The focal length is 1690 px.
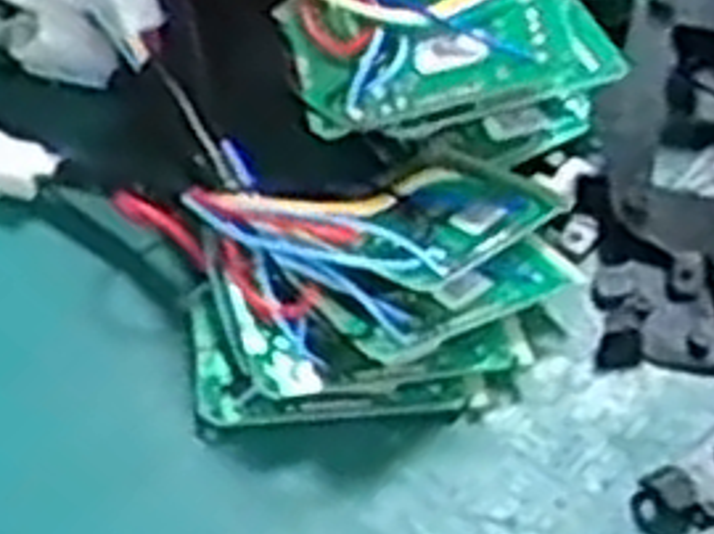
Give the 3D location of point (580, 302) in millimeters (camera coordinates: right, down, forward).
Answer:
(68, 11, 509)

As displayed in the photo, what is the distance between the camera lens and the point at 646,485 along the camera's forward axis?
0.469 m

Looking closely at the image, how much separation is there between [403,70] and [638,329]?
4.31 inches

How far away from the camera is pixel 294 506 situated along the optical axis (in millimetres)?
476

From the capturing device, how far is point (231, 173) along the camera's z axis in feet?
1.615

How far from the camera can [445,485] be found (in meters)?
0.471

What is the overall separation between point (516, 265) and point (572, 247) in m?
0.040

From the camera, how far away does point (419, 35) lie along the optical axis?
46.8 centimetres

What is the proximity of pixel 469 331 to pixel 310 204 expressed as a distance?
5.7 centimetres

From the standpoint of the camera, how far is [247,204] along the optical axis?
0.474m

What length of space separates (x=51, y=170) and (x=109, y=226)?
24mm

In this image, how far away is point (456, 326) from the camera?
0.468 meters

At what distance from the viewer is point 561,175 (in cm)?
53.9

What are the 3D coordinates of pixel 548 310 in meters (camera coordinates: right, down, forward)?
(0.058, 0.013, 0.509)

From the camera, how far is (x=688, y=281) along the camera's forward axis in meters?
0.503

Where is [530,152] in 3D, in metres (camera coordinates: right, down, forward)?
(0.055, -0.036, 0.532)

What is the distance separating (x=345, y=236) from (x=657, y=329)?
10.6 centimetres

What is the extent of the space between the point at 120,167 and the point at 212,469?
9.5 centimetres
